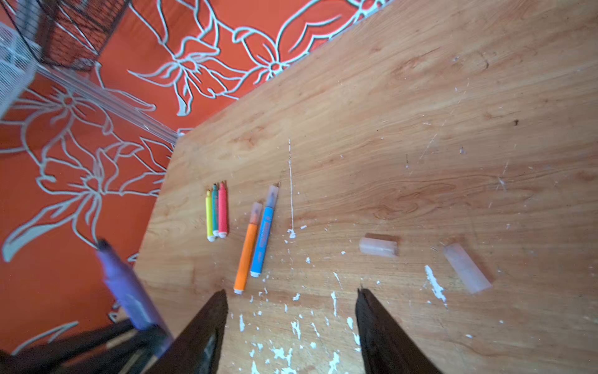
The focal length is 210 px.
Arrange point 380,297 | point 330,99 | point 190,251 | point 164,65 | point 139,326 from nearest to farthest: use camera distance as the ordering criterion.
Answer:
point 139,326 < point 380,297 < point 330,99 < point 190,251 < point 164,65

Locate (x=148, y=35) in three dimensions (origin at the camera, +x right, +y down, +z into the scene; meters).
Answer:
(-0.334, -0.317, 0.487)

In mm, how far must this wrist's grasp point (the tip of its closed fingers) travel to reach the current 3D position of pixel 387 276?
162

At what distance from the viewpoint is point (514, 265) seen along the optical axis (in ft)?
0.544

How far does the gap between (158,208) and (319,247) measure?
1.904 feet

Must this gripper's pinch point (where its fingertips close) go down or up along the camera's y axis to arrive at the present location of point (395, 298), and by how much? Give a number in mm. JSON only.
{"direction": "down", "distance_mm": 57}

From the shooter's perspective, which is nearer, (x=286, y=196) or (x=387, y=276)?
(x=387, y=276)

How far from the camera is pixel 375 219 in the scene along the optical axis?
0.799 feet

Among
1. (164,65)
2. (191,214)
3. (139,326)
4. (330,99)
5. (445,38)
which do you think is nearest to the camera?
(139,326)

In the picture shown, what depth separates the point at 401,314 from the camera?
0.197 metres

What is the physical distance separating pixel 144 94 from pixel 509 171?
2.715 feet

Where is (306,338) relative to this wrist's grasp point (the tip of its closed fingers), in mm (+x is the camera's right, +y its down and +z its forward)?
(17, 120, 147)

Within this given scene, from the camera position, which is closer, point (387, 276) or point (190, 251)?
point (387, 276)

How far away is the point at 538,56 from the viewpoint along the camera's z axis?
0.206 meters

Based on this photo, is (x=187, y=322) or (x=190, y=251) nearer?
(x=187, y=322)

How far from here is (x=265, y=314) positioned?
0.286 meters

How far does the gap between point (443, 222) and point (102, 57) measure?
2.631 ft

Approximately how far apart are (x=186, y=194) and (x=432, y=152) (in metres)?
0.557

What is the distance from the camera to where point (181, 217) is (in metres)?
0.536

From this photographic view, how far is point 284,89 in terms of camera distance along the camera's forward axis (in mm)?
461

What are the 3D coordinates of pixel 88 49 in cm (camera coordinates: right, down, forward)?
(-50.4, -30.5, 51.9)

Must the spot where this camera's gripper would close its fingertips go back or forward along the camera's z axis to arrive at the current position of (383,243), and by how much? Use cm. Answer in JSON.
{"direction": "forward", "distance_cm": 12.7}

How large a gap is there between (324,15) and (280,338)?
52.5 cm

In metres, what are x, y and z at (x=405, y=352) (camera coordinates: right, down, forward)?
(0.033, 0.047, 0.061)

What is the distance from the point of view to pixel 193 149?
651mm

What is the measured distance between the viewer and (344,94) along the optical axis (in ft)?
1.138

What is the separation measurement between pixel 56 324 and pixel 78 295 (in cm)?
6.1
